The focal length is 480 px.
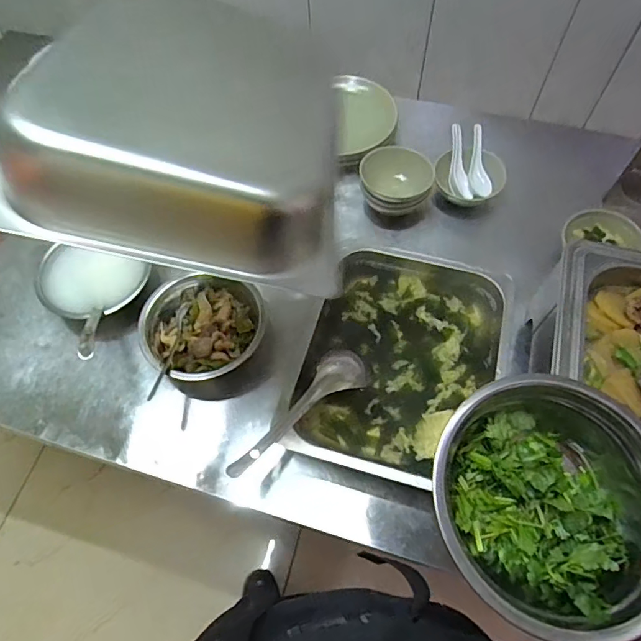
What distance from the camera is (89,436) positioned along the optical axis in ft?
2.10

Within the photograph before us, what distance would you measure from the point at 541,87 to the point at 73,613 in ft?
6.88

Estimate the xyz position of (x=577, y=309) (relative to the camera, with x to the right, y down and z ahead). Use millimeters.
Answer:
(302, -13, 560)

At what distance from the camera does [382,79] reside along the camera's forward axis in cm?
167.1

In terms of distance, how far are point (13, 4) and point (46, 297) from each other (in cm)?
182.0

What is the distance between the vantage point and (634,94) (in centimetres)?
143.1

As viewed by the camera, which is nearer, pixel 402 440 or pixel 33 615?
pixel 402 440

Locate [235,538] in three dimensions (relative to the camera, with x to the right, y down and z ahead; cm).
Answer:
(-23.8, 61.0, 133.9)

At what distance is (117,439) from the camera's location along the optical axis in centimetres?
63.7

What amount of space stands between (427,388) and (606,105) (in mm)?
1430

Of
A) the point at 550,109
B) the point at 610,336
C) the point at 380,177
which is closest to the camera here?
the point at 610,336

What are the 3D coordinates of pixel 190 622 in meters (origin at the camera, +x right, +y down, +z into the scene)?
(-0.350, 0.812, 1.287)

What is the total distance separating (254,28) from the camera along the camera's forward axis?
1659mm

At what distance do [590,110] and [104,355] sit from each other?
1.69 meters

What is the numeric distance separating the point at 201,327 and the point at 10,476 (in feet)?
4.25

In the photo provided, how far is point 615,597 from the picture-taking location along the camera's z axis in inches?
12.62

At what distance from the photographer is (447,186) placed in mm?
794

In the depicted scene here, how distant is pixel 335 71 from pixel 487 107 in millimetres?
556

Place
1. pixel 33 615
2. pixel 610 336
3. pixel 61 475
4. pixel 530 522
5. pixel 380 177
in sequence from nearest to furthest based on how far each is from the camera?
pixel 530 522
pixel 610 336
pixel 380 177
pixel 33 615
pixel 61 475

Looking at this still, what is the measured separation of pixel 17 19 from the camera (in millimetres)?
1864

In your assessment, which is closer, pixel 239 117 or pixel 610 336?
pixel 610 336

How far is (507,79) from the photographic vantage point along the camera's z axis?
1.62 metres

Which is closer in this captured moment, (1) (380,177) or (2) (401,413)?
(2) (401,413)
